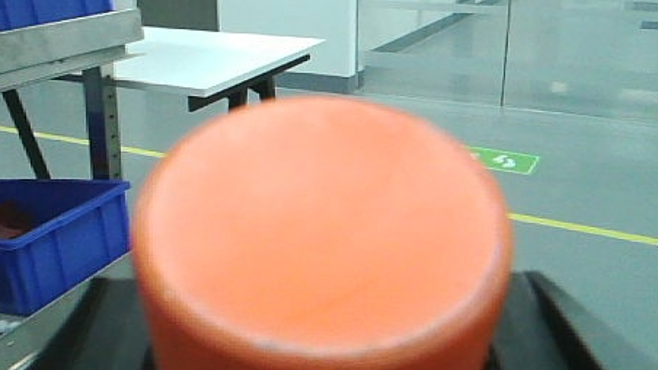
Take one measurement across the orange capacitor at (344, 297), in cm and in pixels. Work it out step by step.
Real size: about 3.7 cm
Edges: (143, 297), (504, 297)
Size in the image = 504 - 143 = 361 px
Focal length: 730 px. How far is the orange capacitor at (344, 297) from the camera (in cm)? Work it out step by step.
Distance from the camera = focal length * real size / size in the image = 730 * 3.7 / 361 = 7.5 cm
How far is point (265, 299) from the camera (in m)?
0.072
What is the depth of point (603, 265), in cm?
235.7
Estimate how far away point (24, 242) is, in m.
1.451
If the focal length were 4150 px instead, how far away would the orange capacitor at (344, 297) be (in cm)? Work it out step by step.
Distance from the camera = focal length * real size / size in the image = 4150 * 3.7 / 361 = 42.5 cm
